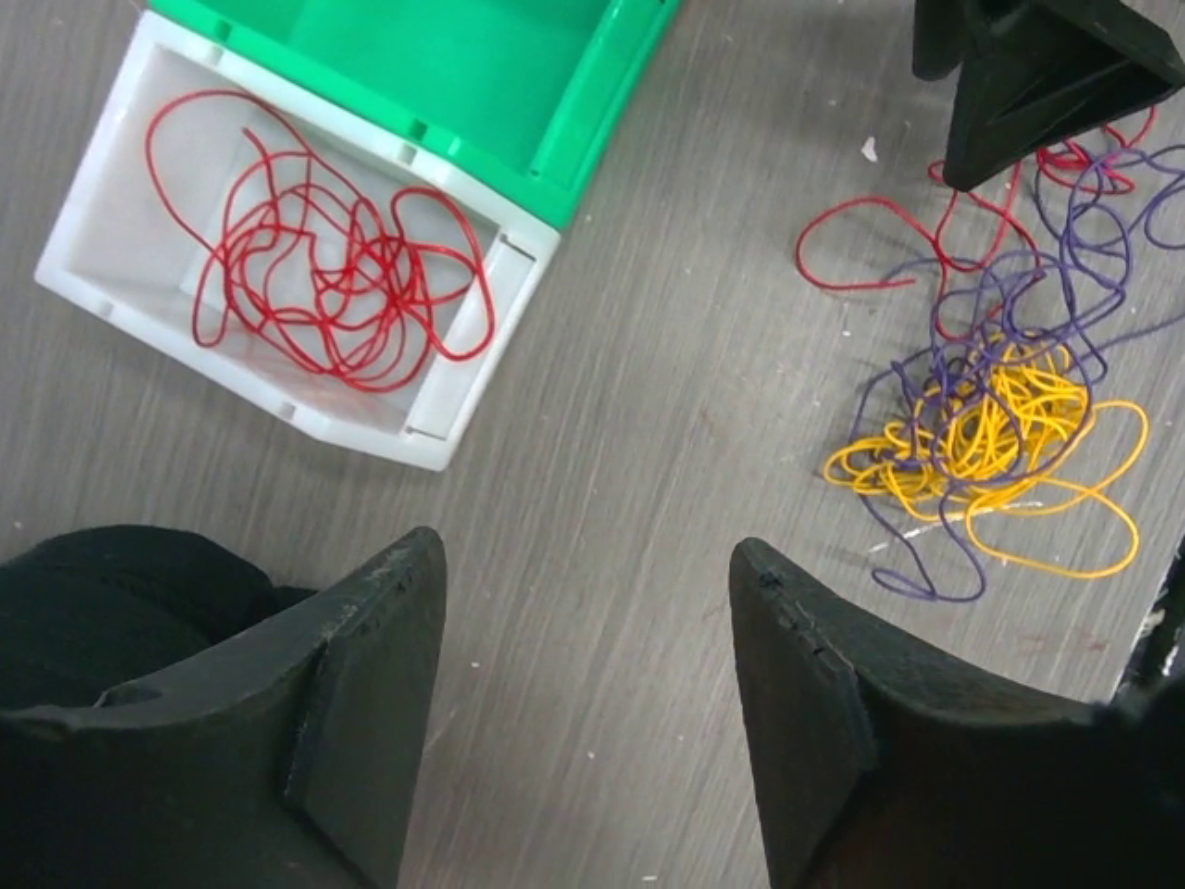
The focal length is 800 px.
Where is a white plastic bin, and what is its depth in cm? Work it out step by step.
Pixel: (124, 260)
Edges: (87, 150), (498, 359)
Apparent span = sqrt((498 - 87)^2 + (359 - 150)^2) = 461 px
Physical span ≈ 18.6 cm
Distance = focal length * physical span / apparent span = 800 * 18.6 / 461 = 32.3 cm
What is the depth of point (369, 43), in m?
0.380
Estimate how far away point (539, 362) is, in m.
0.387
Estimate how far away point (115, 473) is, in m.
0.417
